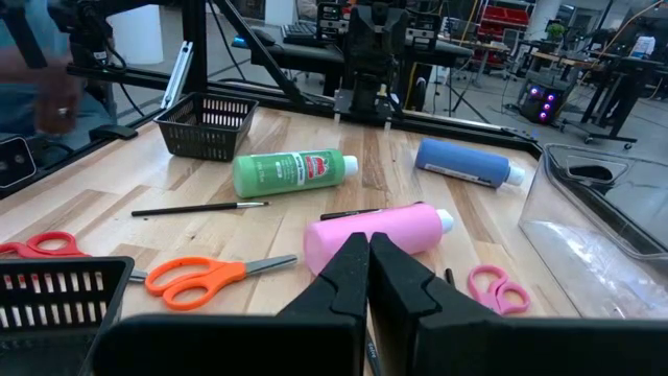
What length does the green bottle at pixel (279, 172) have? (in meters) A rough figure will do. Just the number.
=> 0.16
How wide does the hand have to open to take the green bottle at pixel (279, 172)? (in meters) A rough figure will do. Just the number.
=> 0.05
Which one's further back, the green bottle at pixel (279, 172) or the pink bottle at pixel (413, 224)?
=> green bottle
